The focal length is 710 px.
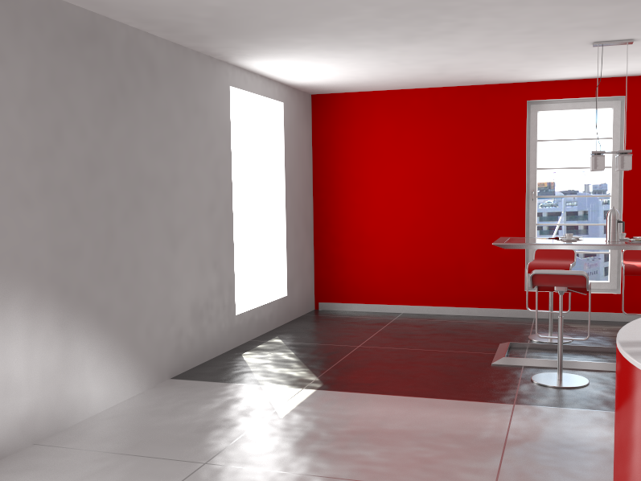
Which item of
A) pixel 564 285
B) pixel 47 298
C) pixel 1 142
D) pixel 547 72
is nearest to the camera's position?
pixel 1 142

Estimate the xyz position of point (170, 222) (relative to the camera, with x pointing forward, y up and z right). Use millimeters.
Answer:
(5559, 139, -1157)

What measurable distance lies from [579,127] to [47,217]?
5749mm

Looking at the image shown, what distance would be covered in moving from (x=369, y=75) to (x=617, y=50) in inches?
92.4

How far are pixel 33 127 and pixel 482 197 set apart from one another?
519 cm

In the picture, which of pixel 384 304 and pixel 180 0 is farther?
pixel 384 304

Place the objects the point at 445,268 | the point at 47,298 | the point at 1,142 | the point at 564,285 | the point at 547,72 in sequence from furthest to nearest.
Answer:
the point at 445,268 → the point at 547,72 → the point at 564,285 → the point at 47,298 → the point at 1,142

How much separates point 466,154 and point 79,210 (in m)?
4.79

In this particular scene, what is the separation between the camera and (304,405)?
477cm

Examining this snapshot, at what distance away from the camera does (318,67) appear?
22.1 ft

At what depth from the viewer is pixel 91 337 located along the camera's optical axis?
15.2 ft

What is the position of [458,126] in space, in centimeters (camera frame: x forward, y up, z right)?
(804, 128, 155)

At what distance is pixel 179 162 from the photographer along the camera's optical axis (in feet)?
18.6

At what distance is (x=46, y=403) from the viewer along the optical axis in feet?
13.9

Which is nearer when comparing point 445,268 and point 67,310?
point 67,310

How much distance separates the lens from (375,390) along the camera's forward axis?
5106 millimetres

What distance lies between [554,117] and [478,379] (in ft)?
12.2

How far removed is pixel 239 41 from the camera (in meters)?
5.58

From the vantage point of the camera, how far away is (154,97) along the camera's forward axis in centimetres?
534

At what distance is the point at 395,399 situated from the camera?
4.88 meters

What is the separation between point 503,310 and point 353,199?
2.17 m

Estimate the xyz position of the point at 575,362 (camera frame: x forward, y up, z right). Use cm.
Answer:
(565, -98, 205)

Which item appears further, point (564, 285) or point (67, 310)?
point (564, 285)
